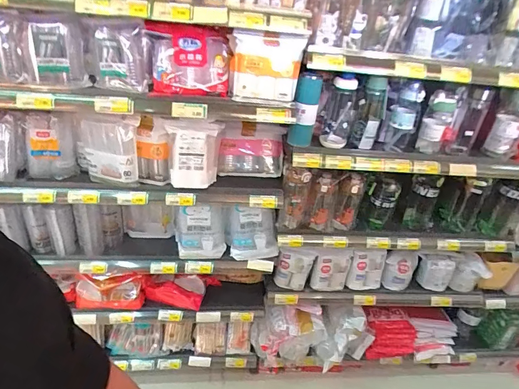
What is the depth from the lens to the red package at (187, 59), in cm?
90.2
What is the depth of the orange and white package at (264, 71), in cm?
88.2
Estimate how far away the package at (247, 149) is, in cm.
110.1
